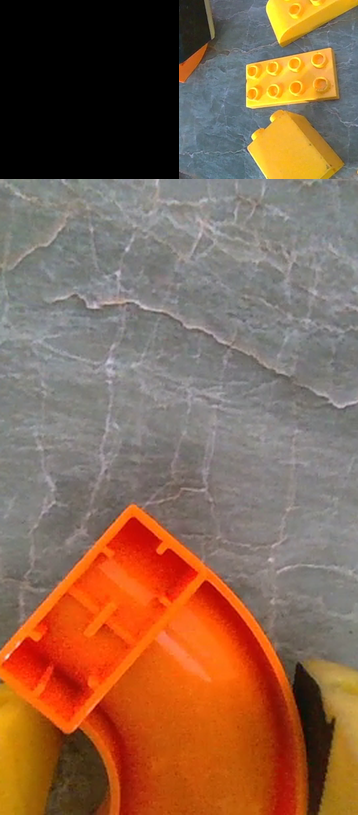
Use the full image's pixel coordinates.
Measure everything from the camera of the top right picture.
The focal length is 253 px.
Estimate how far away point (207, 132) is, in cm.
20.0
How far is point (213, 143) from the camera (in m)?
0.194
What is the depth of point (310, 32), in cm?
18.0
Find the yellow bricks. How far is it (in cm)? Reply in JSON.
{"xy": [292, 77], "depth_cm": 16.7}
